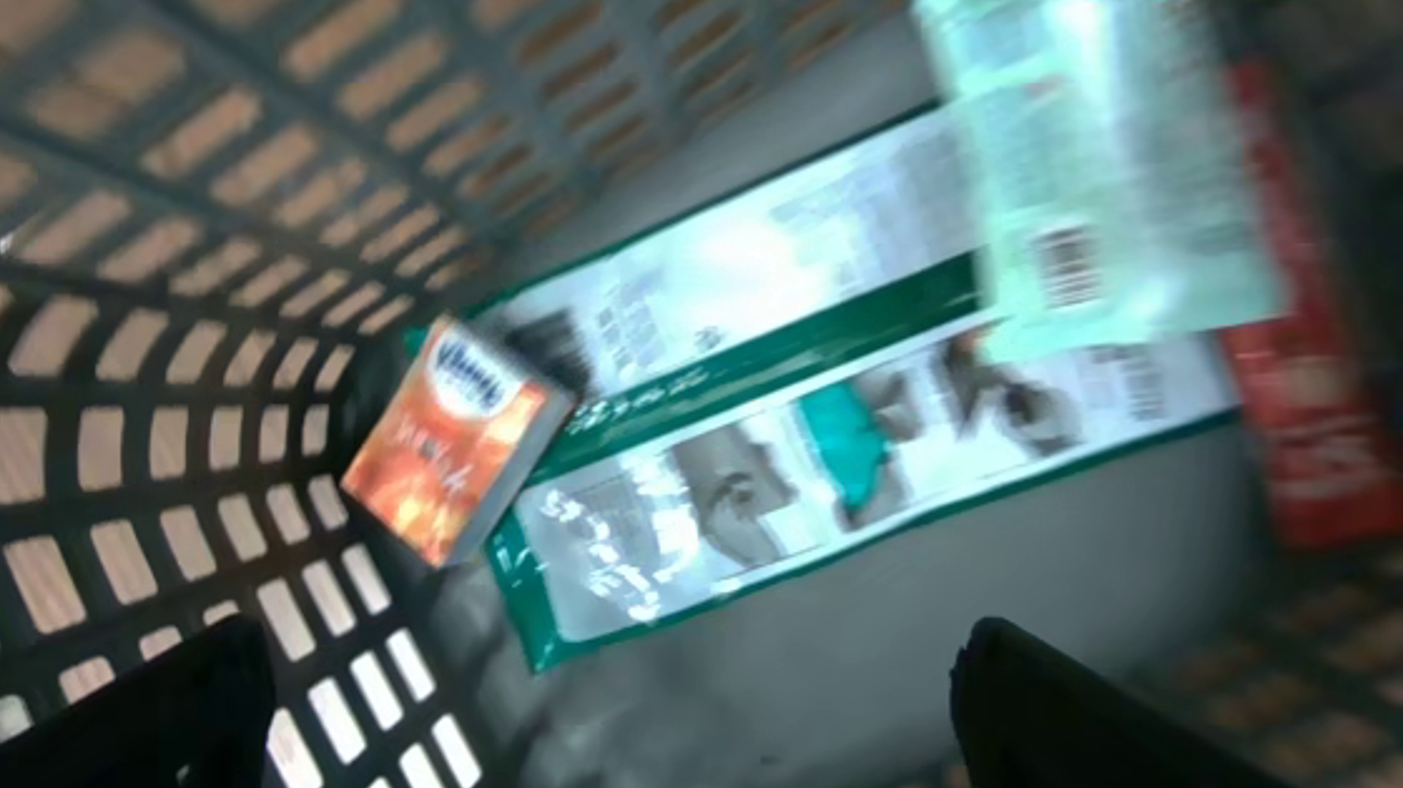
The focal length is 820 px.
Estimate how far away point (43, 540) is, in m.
0.199
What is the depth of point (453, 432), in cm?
27.7
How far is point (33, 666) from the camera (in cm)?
18.5
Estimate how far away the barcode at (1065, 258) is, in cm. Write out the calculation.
Real size ≈ 2.2 cm
Edge pixels: (1060, 233), (1075, 304)
Size in pixels = √((1075 - 1060)² + (304 - 233)²) = 73 px
Depth = focal length × real size / size in pixels = 820 × 2.2 / 73 = 24.7 cm
